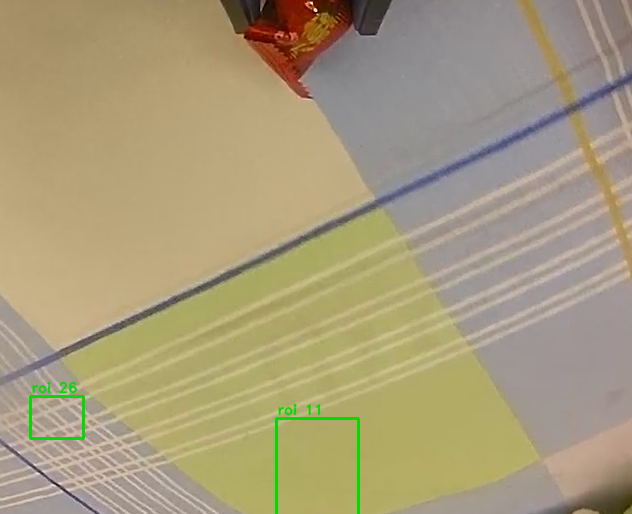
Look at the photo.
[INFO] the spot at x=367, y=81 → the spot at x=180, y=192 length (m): 0.07
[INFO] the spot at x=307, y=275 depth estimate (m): 0.23
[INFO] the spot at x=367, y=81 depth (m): 0.19
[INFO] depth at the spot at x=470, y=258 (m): 0.23
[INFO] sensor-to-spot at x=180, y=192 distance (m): 0.21
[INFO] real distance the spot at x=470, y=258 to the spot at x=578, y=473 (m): 0.17
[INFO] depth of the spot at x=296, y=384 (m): 0.26
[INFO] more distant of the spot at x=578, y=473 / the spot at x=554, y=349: spot at x=578, y=473
